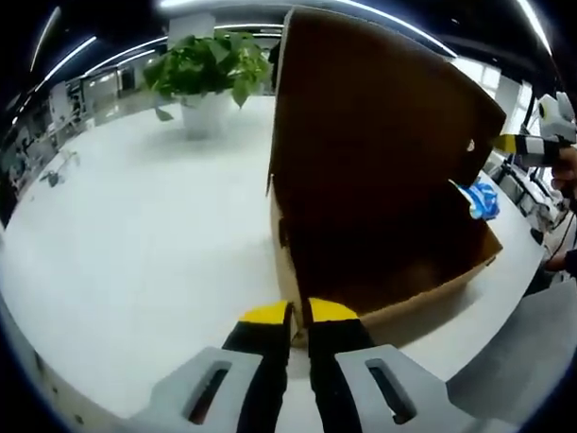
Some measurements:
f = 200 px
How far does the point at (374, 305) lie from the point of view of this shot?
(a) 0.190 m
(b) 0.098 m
a

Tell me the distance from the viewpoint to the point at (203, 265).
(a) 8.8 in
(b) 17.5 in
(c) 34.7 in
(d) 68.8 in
a

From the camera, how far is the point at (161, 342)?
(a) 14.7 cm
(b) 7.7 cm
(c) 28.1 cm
a

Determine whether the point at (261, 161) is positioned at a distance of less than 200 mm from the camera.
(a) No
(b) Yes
a

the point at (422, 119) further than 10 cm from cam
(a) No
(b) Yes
b

